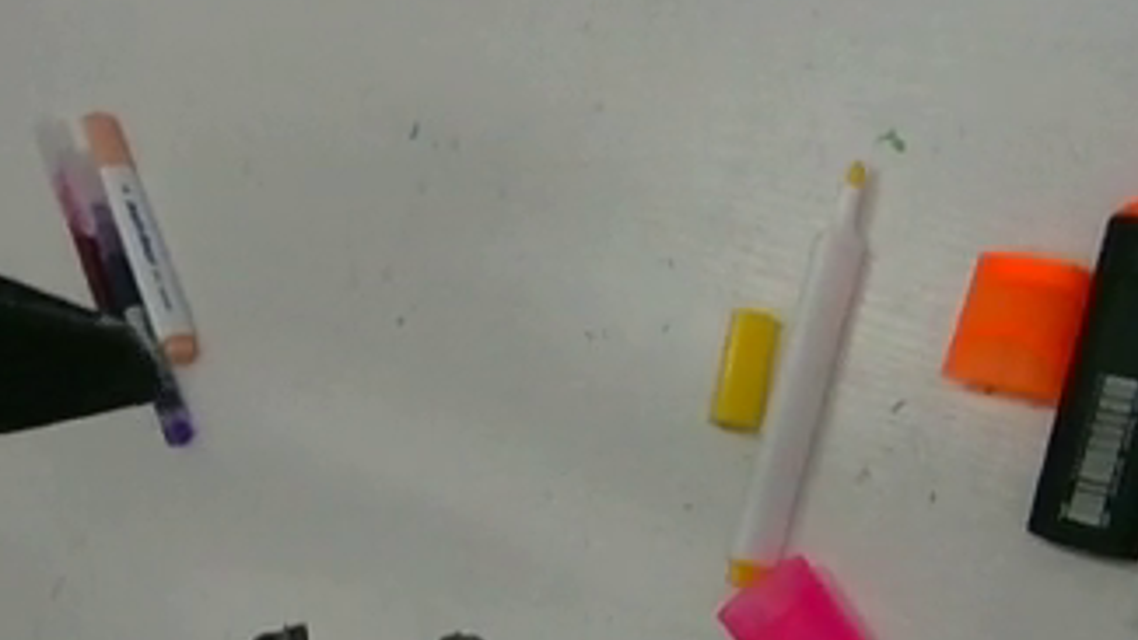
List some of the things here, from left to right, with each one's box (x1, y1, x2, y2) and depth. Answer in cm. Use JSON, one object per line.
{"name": "orange cap", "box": [81, 112, 137, 168], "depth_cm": 54.8}
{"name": "yellow cap", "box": [711, 308, 781, 430], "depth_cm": 35.7}
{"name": "yellow marker", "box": [728, 164, 868, 584], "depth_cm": 34.5}
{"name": "orange cap", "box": [942, 252, 1089, 406], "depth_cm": 31.1}

